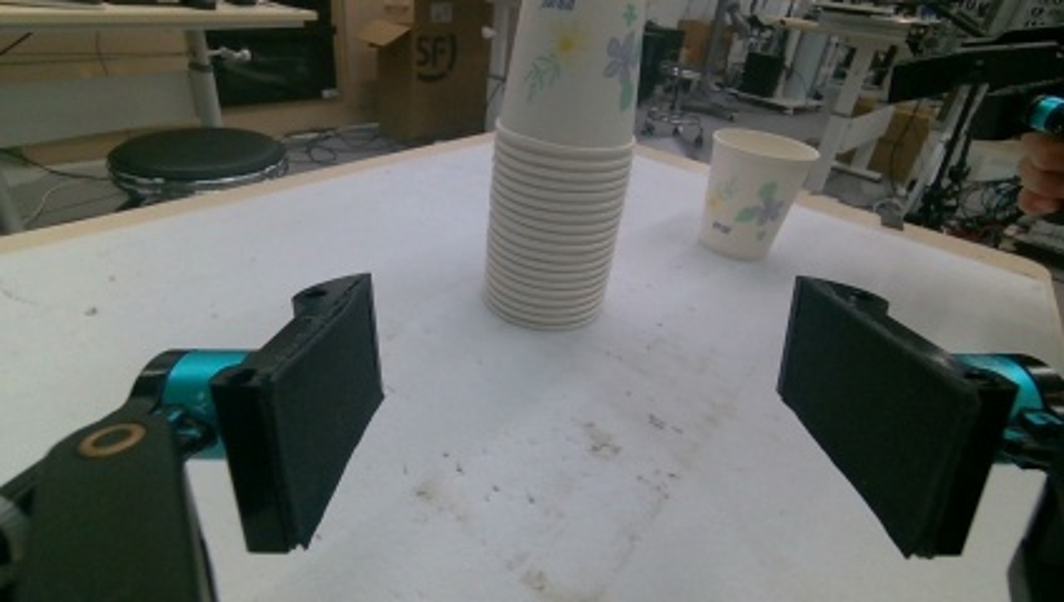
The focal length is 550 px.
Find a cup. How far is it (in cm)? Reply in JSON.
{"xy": [756, 194], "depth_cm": 37.4}
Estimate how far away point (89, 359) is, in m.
0.243
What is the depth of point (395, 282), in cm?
32.8
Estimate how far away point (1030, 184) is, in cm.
33.8
